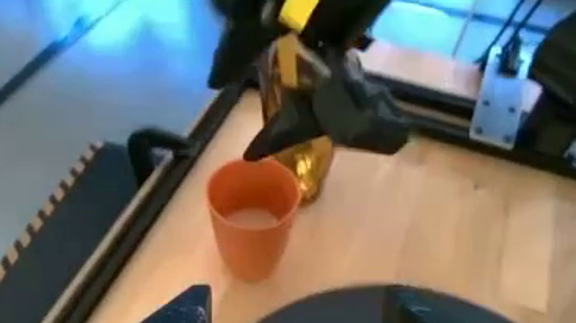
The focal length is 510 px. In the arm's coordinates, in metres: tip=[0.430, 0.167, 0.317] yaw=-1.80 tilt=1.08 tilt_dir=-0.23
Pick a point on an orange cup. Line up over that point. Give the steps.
Orange cup: at (251, 187)
Spot straight below the gripper: below the picture
Offset right in the picture ≈ -0.006 m
Offset up in the picture ≈ 0.265 m
Picture right, in the arm's axes = (cos(yaw), sin(yaw)) = (cos(-1.80), sin(-1.80)) = (-0.227, -0.974)
Picture up, in the arm's axes = (-sin(yaw), cos(yaw)) = (0.974, -0.227)
Move = offset right × picture right + offset up × picture up = -0.006 × (-0.227, -0.974) + 0.265 × (0.974, -0.227) = (0.259, -0.054) m
New position = tip + move = (0.430, 0.167) + (0.259, -0.054) = (0.689, 0.113) m
Length of the move = √(0.259² + (-0.054)²) = 0.265 m
Lined up before the move (within 0.02 m)? 0.265 ≥ 0.02, so no
